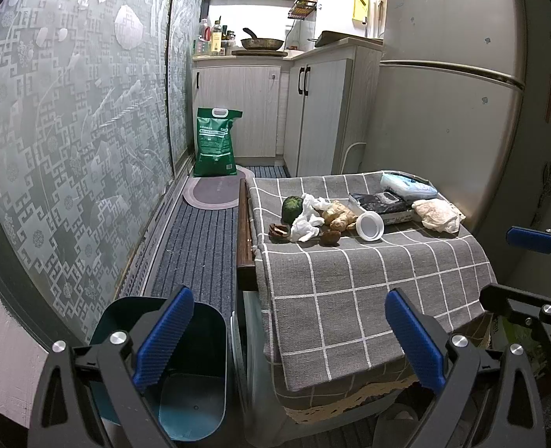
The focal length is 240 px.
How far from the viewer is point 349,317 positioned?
0.168 metres

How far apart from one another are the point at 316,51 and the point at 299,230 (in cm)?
82.9

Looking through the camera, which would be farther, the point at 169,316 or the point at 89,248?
the point at 89,248

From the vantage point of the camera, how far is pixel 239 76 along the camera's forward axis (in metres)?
1.220

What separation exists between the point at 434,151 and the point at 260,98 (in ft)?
3.995

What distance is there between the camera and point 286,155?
1441 millimetres

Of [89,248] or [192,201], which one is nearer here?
[89,248]

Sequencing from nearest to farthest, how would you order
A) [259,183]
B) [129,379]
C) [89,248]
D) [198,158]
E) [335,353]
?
[129,379] < [335,353] < [259,183] < [89,248] < [198,158]

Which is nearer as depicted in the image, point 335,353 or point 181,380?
point 335,353

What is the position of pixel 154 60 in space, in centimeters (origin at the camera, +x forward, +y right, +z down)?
(63.9, -44.9, -58.9)

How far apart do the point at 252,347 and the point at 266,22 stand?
6.621 ft

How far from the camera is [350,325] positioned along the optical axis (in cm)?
16.5

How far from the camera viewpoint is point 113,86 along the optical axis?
0.430 metres

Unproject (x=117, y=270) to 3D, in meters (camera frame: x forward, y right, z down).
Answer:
(0.526, -0.416, 0.122)

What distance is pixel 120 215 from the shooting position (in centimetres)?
55.9

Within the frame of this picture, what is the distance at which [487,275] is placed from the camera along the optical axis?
19.7cm

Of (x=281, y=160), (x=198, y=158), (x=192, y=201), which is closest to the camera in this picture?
(x=192, y=201)

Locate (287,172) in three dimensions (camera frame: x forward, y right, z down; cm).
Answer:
(150.3, 7.3, -32.8)

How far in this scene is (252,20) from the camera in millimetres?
1337

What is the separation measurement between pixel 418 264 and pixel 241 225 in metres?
0.175

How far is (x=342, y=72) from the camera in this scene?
0.551 meters

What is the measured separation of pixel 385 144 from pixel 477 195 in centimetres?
28.9

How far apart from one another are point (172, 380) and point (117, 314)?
25.4 cm
